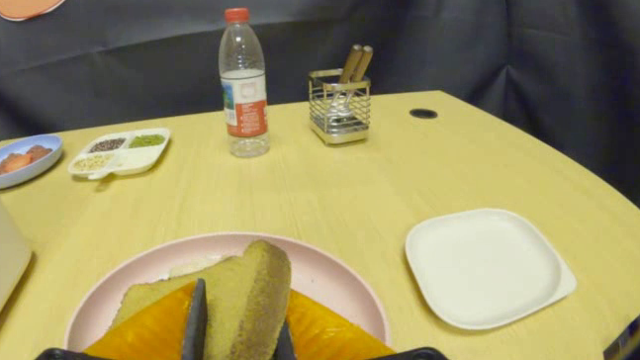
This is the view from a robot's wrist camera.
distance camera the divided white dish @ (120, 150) approximately 438 mm
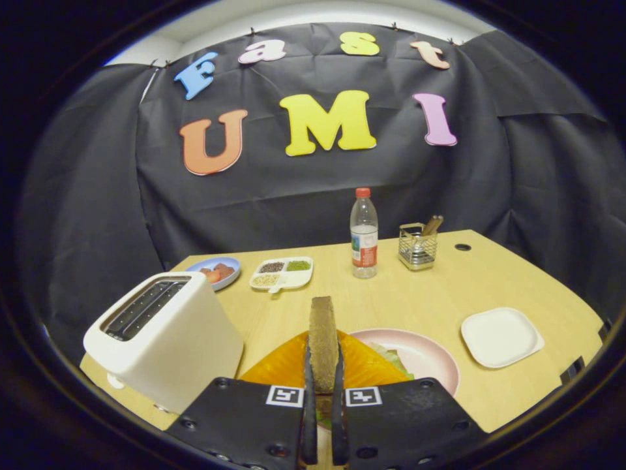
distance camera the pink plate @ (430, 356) approximately 208 mm
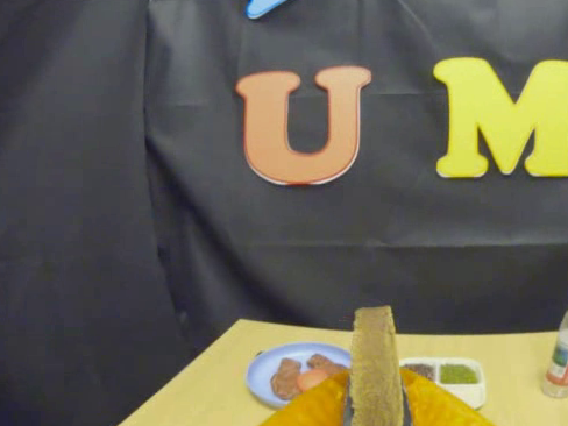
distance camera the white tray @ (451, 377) approximately 528 mm
